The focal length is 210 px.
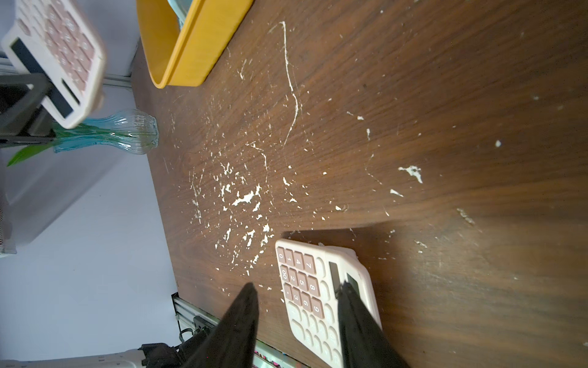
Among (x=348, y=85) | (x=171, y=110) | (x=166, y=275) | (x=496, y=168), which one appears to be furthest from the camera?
(x=166, y=275)

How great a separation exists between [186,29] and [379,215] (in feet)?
0.872

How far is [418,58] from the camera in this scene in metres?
0.141

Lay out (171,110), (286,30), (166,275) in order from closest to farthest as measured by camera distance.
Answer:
1. (286,30)
2. (171,110)
3. (166,275)

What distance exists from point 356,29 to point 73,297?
0.869 m

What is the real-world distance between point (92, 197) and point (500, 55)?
88.1cm

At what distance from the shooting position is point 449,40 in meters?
0.129

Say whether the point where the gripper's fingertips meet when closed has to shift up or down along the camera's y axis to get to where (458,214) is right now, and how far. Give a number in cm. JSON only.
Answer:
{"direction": "up", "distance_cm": 2.9}

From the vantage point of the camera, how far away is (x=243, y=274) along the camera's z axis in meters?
0.356

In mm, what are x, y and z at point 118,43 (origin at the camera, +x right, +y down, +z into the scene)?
(-501, -362, 586)

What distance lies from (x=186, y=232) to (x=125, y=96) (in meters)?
0.515

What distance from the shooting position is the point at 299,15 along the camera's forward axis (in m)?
0.198

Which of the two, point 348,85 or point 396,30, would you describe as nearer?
point 396,30

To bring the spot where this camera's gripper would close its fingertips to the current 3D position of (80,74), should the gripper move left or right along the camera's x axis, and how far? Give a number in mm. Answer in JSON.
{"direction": "left", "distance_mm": 219}

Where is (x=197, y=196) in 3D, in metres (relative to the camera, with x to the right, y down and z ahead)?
(-0.207, 0.032, 0.440)

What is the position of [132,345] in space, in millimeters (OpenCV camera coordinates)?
(-497, 470, 631)

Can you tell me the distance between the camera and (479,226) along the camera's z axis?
132 mm

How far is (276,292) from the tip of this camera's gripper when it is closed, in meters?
0.227

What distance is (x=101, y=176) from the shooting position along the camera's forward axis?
63.1 cm

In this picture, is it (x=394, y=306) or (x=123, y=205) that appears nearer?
(x=394, y=306)

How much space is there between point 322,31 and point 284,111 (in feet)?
0.258

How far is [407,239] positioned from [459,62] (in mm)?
118

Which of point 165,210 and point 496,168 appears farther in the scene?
point 165,210

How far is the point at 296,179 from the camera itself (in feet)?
0.773

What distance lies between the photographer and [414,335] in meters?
0.172

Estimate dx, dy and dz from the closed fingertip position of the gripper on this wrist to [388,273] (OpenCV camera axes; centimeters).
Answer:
(8.1, 2.4, 8.3)

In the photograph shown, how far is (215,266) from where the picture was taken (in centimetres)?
43.3
